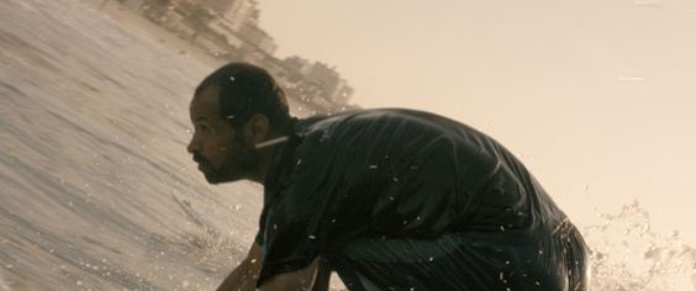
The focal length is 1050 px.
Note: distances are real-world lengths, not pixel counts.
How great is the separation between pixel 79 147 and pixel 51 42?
16.4 metres

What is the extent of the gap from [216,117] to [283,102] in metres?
0.21

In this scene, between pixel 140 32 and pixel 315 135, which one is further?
pixel 140 32

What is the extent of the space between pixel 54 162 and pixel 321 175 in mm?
6522

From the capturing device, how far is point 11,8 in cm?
3126

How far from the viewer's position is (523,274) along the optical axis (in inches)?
127

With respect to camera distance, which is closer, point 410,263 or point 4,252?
point 410,263

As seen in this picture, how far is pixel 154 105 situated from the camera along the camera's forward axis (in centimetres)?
2526

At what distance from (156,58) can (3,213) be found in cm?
5066

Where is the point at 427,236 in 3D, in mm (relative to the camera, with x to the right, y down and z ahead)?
(234, 267, 3124)

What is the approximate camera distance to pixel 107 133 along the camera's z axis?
46.2 feet

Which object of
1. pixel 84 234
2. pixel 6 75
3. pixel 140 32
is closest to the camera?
pixel 84 234

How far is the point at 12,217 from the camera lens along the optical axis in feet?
19.4

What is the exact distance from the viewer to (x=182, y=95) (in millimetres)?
36191

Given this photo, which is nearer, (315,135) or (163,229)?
(315,135)

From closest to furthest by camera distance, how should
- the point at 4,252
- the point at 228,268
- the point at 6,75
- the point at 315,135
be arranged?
1. the point at 315,135
2. the point at 4,252
3. the point at 228,268
4. the point at 6,75

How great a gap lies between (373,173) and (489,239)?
17.4 inches

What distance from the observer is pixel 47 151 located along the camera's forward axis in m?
9.31

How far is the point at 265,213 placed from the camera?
119 inches

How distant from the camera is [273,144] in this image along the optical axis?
3035mm

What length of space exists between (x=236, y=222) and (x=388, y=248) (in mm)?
9821

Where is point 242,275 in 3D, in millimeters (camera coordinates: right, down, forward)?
(-361, 443, 3588)

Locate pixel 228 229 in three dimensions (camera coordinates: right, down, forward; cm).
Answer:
(-130, 92, 1146)
